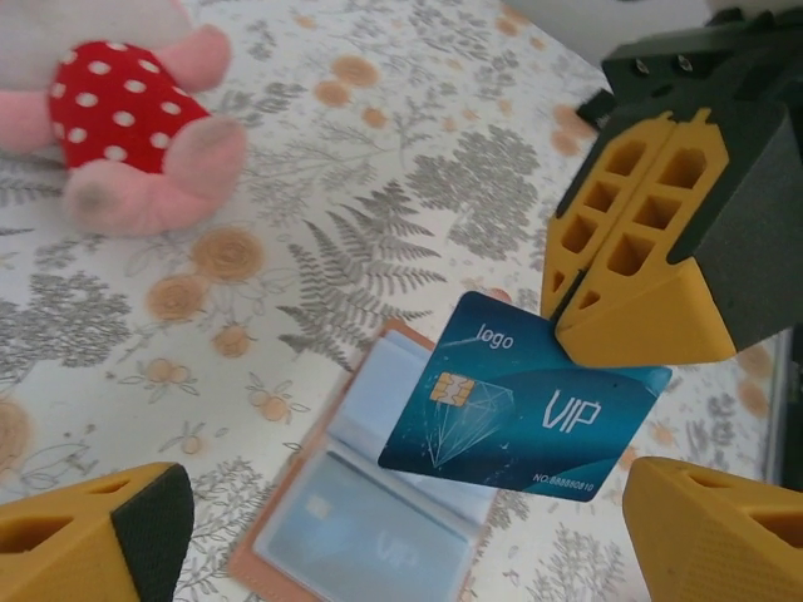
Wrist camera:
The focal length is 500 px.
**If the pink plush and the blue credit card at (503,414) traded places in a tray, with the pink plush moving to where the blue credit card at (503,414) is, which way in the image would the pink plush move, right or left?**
Right

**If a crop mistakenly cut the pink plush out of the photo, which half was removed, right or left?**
Left

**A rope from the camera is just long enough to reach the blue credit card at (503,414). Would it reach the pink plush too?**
No

